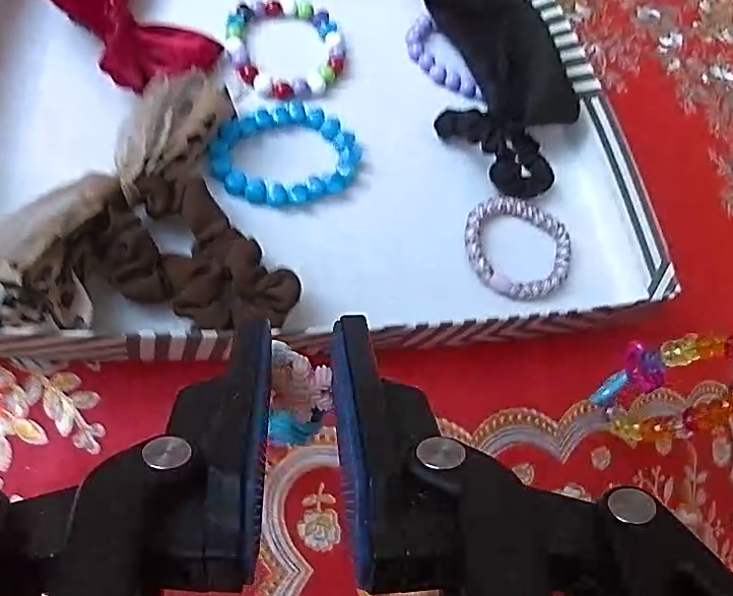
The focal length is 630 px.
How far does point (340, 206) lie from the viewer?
282 millimetres

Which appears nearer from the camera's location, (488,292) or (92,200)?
(92,200)

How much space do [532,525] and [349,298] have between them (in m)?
0.196

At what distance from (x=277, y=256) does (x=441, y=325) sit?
0.076 meters

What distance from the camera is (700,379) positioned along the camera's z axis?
32.0 centimetres

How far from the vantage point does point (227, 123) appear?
269 mm

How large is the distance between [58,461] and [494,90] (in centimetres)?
27.0

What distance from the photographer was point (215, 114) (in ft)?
0.805

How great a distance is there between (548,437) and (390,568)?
0.711ft

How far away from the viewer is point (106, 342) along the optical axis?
197 mm

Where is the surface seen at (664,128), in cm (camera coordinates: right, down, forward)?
(21.3, -11.0, 39.5)

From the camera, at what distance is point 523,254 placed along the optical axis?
11.97 inches

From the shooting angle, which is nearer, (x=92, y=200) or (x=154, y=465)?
(x=154, y=465)

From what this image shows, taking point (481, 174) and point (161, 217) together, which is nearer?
point (161, 217)

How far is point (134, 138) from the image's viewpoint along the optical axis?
0.746 ft

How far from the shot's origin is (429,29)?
0.345m

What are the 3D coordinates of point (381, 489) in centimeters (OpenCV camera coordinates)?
(0.2, 2.7, 8.5)
